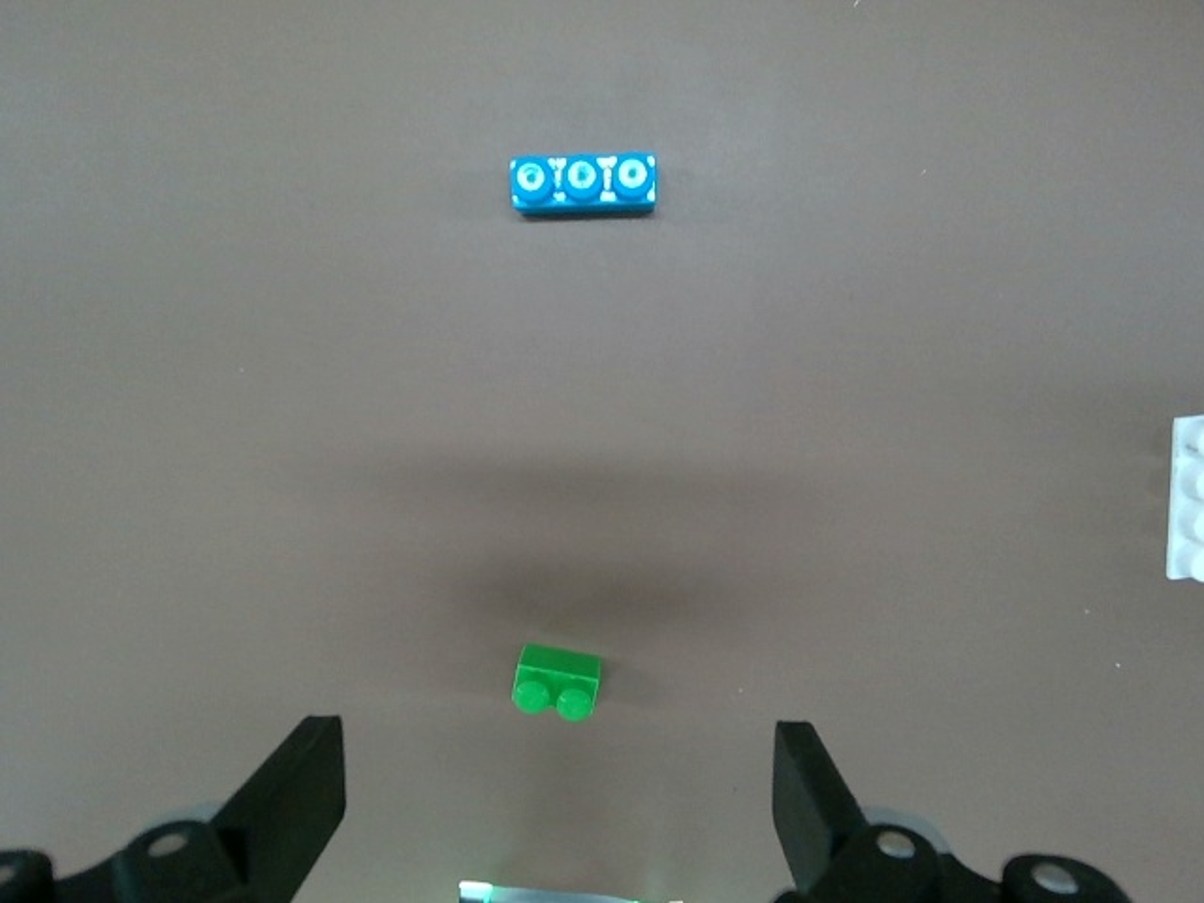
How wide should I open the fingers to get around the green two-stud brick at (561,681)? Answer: 4.6 centimeters
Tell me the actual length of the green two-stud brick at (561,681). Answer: 6.5 centimeters
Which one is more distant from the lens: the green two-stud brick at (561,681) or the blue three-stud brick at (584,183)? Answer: The green two-stud brick
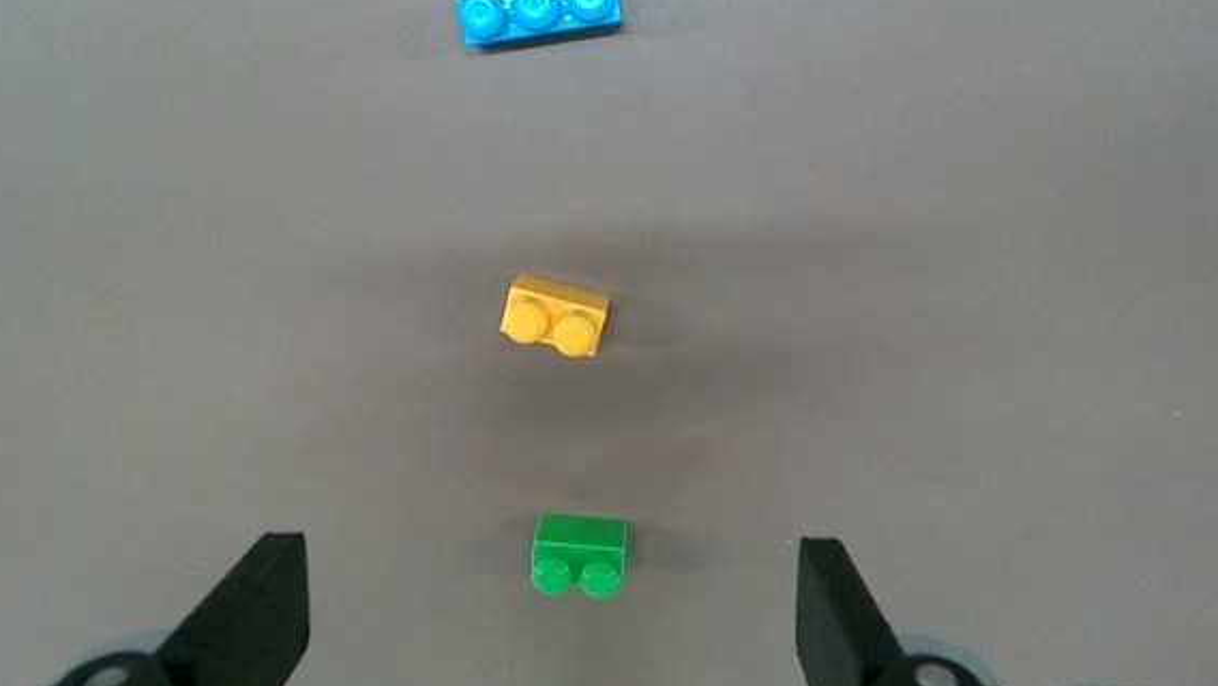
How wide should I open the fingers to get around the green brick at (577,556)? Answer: 4.5 centimeters
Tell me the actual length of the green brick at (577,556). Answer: 6.5 centimeters
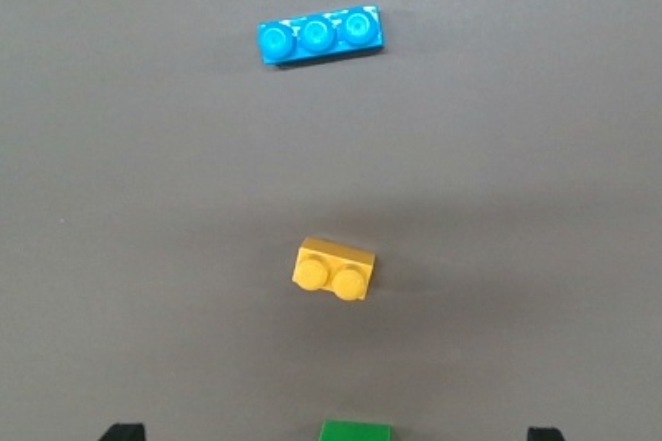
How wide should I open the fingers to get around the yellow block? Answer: 4.2 centimeters
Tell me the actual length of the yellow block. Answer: 6.4 centimeters
